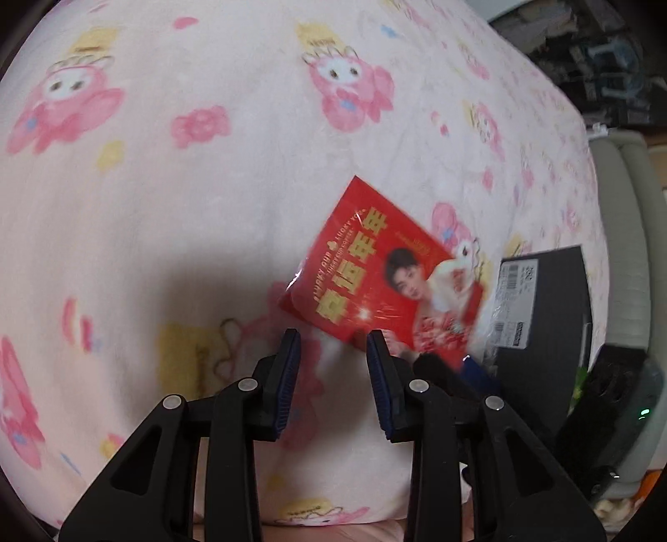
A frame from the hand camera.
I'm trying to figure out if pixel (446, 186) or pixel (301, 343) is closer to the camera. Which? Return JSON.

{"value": "pixel (301, 343)"}

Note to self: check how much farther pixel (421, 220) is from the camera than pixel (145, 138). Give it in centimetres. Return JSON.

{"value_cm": 6.9}

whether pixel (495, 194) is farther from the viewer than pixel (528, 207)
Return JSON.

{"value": false}

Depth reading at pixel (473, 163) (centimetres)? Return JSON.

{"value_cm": 17.1}

